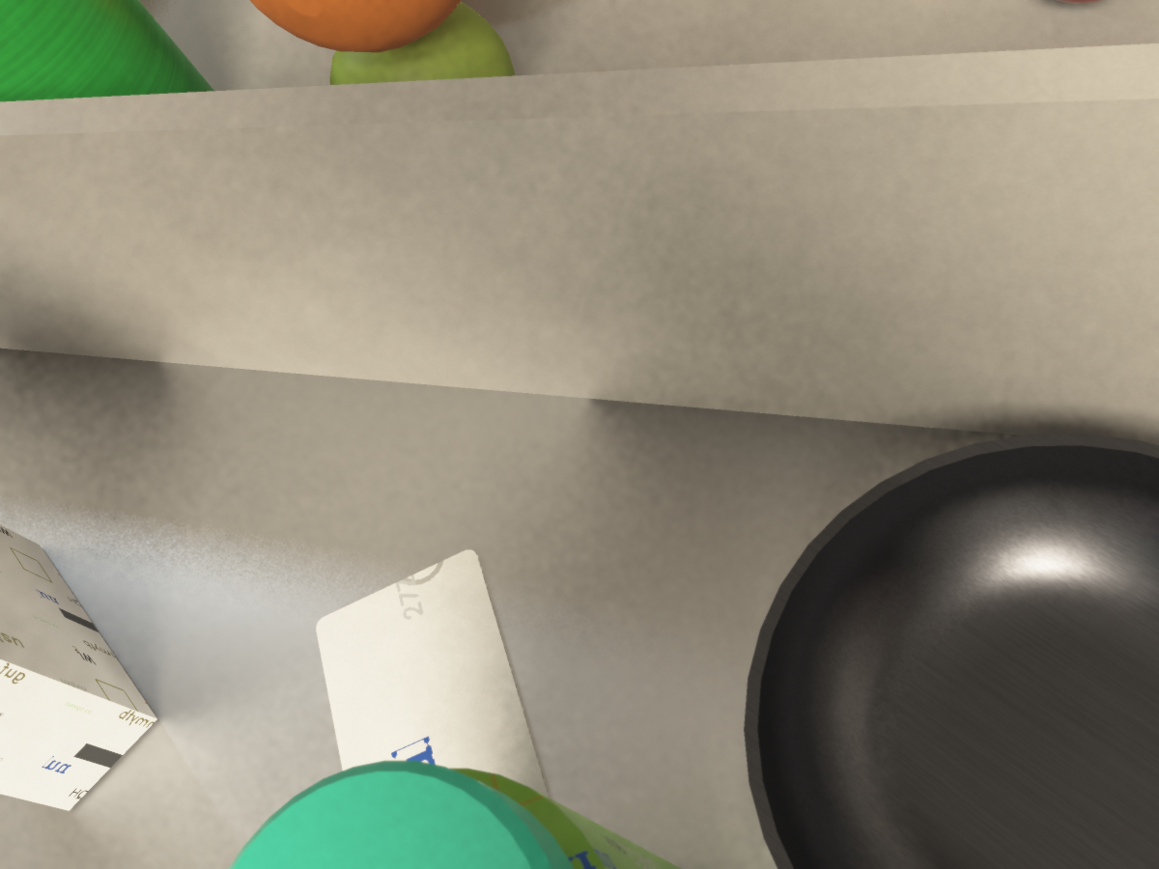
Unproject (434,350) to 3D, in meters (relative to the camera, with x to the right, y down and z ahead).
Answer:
(-0.044, -0.026, 0.328)

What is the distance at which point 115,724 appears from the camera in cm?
31.4

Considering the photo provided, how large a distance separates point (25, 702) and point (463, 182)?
0.596ft

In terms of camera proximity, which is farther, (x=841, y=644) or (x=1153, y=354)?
(x=841, y=644)

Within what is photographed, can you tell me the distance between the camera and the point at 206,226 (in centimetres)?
29.7

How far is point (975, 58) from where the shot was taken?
0.618 ft

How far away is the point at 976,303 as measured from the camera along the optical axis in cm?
23.4

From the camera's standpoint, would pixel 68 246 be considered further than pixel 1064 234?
Yes

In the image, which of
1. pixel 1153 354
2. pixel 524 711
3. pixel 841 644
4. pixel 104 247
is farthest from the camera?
pixel 104 247

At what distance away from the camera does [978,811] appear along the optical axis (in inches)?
9.36

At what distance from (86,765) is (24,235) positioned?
162mm

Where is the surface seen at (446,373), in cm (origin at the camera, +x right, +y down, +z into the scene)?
(-4.2, -1.9, 34.1)

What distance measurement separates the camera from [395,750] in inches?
11.59

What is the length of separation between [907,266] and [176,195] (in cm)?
18.7

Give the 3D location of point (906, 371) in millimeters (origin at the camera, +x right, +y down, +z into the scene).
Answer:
(81, -16, 266)

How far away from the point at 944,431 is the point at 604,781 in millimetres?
128

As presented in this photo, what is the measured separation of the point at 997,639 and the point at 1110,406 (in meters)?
0.061

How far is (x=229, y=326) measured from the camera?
0.354 meters

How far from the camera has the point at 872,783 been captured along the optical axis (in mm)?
245

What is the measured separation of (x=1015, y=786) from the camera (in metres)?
0.238

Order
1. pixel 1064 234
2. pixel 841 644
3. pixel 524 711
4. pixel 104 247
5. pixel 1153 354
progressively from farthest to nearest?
1. pixel 104 247
2. pixel 524 711
3. pixel 841 644
4. pixel 1153 354
5. pixel 1064 234

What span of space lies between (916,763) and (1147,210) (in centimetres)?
12.9
